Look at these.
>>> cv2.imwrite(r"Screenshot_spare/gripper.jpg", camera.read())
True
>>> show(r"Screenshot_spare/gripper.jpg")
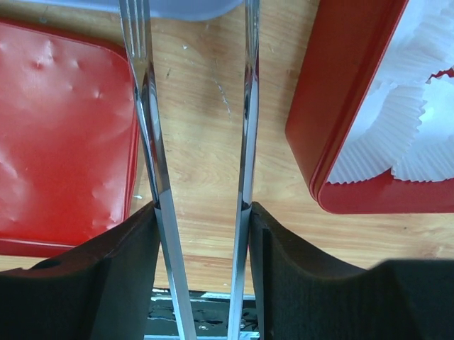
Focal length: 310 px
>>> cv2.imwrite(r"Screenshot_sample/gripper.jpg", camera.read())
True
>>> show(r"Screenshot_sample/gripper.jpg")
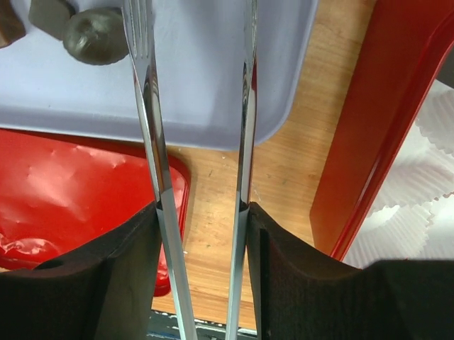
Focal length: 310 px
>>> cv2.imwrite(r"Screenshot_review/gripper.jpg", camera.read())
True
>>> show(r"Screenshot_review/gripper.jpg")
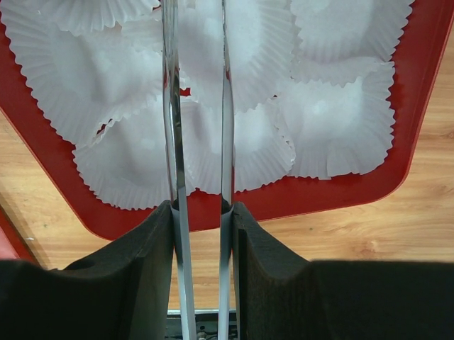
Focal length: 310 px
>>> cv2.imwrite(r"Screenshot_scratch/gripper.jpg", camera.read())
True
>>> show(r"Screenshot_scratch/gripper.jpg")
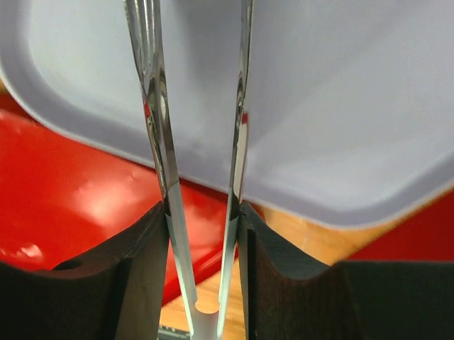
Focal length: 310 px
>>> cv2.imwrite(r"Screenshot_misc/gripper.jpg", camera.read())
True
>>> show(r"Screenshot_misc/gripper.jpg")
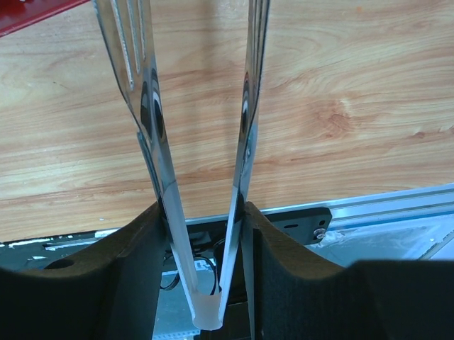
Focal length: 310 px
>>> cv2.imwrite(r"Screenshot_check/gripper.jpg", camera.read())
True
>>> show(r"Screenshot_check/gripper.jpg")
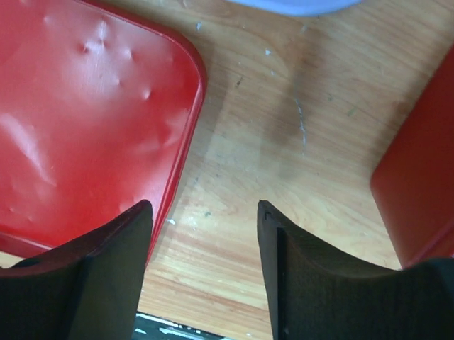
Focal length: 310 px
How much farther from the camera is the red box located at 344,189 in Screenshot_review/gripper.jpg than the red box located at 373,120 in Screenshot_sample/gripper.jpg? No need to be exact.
5 cm
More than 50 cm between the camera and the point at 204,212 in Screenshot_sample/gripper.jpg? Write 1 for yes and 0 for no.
0
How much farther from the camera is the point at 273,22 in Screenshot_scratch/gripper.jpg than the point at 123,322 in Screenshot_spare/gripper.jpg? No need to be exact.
3 cm
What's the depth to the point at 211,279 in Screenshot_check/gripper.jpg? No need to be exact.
23 cm
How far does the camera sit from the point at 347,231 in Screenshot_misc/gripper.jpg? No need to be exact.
38 cm
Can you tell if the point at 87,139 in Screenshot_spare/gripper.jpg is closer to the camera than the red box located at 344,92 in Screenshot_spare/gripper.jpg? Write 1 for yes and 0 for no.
0
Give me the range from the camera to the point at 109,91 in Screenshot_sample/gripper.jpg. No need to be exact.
17 cm
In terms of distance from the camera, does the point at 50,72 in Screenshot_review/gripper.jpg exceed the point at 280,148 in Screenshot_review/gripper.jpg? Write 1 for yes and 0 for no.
0
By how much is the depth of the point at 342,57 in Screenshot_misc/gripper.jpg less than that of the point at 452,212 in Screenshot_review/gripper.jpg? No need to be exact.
9 cm
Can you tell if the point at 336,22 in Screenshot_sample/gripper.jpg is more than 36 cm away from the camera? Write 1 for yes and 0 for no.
0
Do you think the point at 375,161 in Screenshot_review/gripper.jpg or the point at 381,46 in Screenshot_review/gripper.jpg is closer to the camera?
the point at 381,46 in Screenshot_review/gripper.jpg
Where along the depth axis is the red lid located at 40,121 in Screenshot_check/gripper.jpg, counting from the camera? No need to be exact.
15 cm
